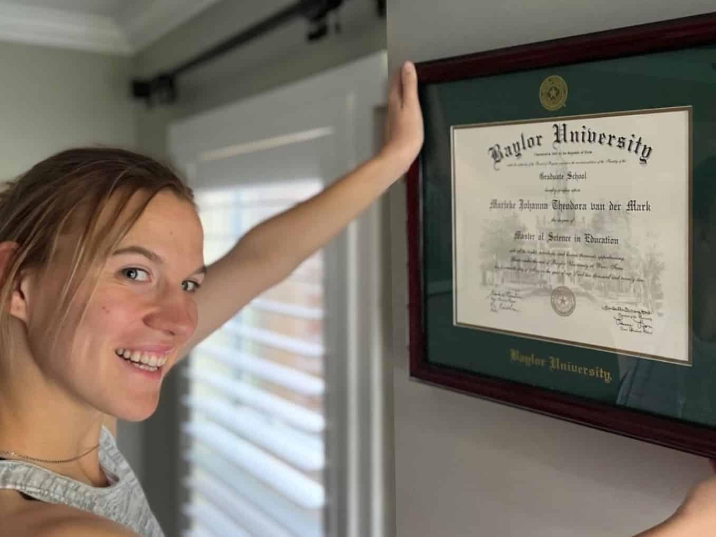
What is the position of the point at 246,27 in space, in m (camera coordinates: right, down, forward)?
(-0.28, -0.60, 1.93)

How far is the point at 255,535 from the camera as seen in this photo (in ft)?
6.42

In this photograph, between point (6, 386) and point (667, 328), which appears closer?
point (667, 328)

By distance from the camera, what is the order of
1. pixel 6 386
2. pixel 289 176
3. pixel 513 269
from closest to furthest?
pixel 513 269 → pixel 6 386 → pixel 289 176

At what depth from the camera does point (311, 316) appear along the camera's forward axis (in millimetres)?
1727

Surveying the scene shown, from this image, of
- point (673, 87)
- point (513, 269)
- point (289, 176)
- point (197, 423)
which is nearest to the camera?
point (673, 87)

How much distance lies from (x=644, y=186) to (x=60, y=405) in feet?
2.16

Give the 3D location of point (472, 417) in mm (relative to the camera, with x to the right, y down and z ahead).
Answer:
(119, 154, 800)

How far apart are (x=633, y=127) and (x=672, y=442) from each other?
0.79 feet

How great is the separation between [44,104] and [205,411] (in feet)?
3.75

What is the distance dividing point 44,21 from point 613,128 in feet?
7.54

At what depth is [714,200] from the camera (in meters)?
0.54

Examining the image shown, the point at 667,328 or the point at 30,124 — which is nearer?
the point at 667,328

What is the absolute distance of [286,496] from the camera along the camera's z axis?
178 centimetres

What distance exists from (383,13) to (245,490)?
1244 mm

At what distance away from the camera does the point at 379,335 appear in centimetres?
153

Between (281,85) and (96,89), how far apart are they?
3.47 feet

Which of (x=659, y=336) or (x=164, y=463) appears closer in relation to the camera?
(x=659, y=336)

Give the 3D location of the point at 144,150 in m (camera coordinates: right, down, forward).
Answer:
(-0.73, -0.41, 2.68)

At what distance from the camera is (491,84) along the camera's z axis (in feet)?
2.29

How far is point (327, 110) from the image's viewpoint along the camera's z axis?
1.63 meters

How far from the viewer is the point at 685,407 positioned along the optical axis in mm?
572

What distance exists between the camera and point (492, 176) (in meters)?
0.71
